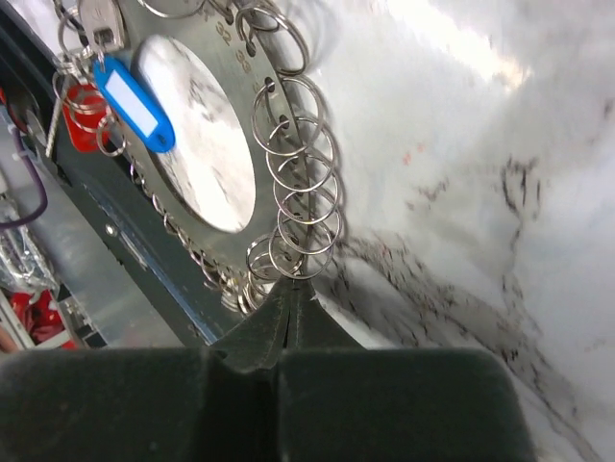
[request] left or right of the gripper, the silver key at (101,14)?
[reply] Left
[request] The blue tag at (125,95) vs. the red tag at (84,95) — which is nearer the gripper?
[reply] The blue tag
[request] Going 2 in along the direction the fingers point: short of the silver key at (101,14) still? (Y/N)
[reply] Y
